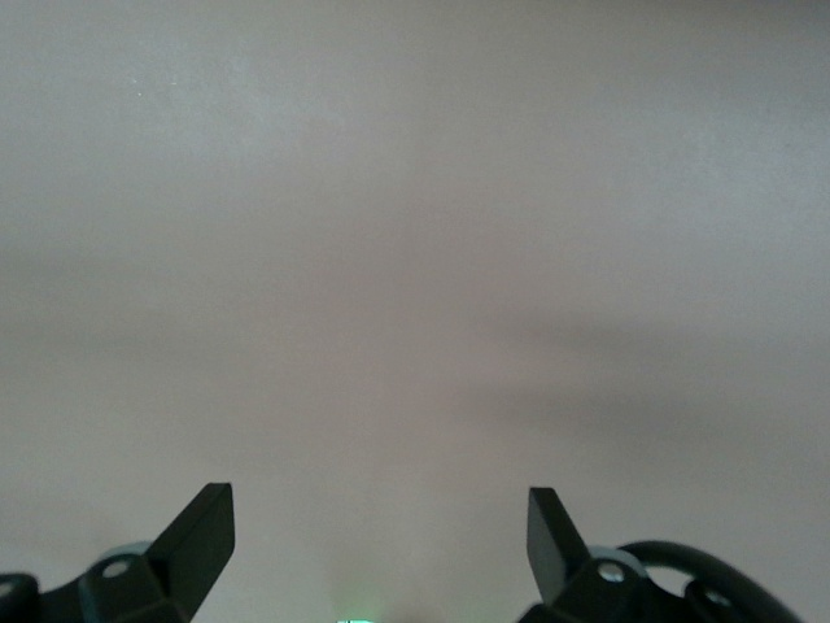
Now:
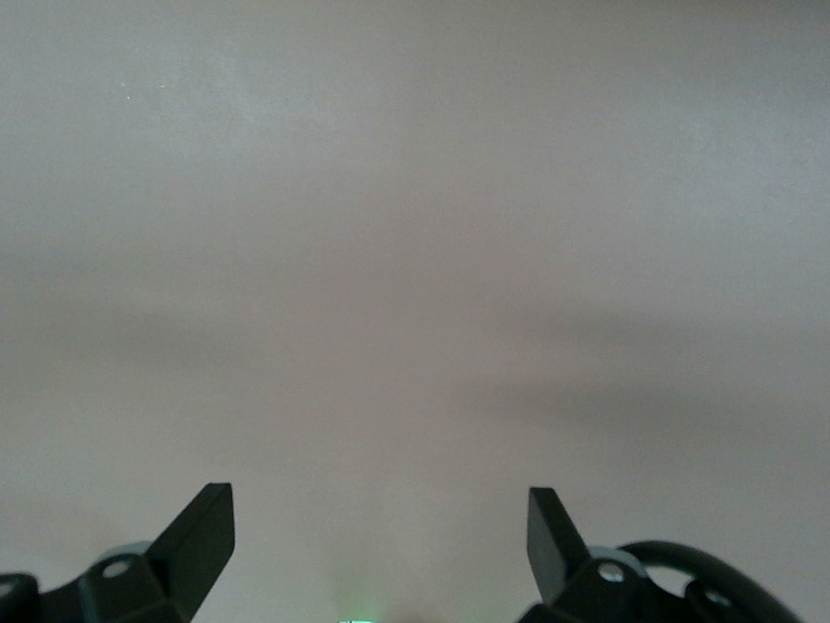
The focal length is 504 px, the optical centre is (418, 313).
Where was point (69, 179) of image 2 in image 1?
[77, 174]
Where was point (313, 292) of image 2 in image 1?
[319, 291]
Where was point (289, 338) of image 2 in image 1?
[295, 336]
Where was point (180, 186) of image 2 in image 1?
[189, 183]
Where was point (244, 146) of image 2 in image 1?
[254, 144]
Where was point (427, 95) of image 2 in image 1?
[437, 98]
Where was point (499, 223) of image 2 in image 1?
[506, 226]
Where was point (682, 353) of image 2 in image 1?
[683, 357]
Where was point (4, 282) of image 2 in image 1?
[8, 276]
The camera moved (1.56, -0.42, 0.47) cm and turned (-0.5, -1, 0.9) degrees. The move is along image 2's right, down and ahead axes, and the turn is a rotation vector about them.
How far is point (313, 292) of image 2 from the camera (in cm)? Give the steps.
In image 1: (319, 291)
Lens distortion: small
Without the rotation = (319, 291) rotated by (0.5, 1, -0.9) degrees = (328, 288)
Parallax in x = 328 − 313 = 15 px
Pixels from centre = 328 − 418 = -90 px
Depth = (focal length × move right − pixels from centre × move ahead) / parallax = (504 × 1.56 − (-90) × 0.47) / 15 = (786.24 − (-42.3)) / 15 = 828.54 / 15 = 55.2 cm
